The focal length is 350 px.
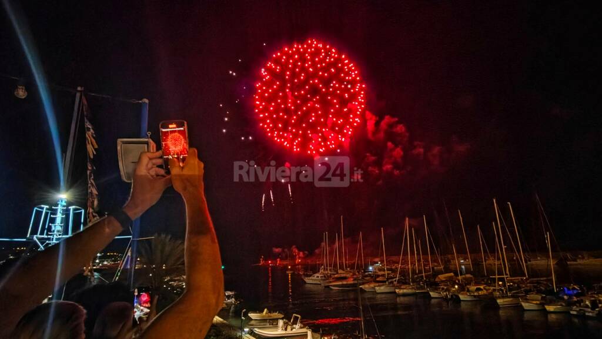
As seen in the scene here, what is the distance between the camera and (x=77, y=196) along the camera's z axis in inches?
595

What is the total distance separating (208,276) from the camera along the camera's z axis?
168 cm

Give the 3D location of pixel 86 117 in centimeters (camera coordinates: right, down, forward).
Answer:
(-603, -146, 979)

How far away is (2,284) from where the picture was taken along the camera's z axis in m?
1.80

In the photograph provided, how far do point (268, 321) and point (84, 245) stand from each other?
35.3 m

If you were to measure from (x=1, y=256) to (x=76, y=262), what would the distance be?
80.8 feet

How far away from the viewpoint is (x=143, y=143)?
2539 mm

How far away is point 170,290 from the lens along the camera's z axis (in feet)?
124

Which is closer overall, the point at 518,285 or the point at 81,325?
the point at 81,325

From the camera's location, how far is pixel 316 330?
1479 inches

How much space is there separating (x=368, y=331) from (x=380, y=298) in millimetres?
31097

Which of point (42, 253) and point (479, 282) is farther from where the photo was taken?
point (479, 282)

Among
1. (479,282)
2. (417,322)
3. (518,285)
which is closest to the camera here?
(417,322)

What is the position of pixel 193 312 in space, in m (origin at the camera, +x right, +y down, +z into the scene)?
(-0.49, 0.65, 1.58)

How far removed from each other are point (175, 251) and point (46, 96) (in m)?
25.9

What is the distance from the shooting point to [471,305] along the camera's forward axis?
2111 inches

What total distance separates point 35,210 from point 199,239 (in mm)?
18627

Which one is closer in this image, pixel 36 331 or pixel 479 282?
pixel 36 331

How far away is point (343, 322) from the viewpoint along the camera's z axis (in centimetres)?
4156

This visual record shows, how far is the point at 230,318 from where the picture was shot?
3994cm

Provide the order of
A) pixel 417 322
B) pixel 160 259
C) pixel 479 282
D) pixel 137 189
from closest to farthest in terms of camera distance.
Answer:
pixel 137 189 < pixel 160 259 < pixel 417 322 < pixel 479 282

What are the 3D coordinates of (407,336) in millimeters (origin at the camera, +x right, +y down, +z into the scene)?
(10737, 16924, 35219)

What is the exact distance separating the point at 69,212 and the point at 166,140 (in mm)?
17612
